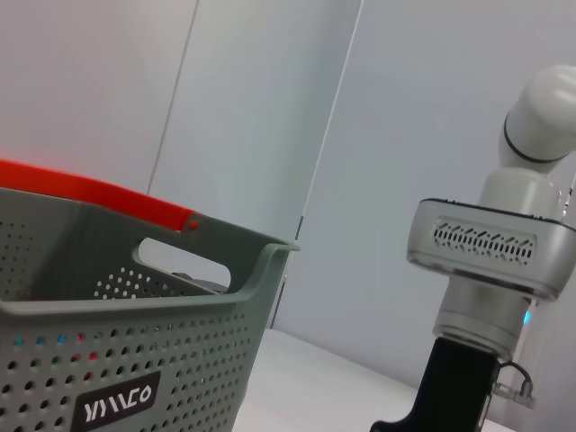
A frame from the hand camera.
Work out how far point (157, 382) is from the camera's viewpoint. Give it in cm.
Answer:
It's roughly 30.8 centimeters from the lens.
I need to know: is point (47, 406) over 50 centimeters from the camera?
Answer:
No
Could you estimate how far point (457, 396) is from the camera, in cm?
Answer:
About 41.0 centimeters.
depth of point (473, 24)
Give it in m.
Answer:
That's 0.883 meters.
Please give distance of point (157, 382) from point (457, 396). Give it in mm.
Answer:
Approximately 227 millimeters.
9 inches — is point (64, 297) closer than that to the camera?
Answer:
No
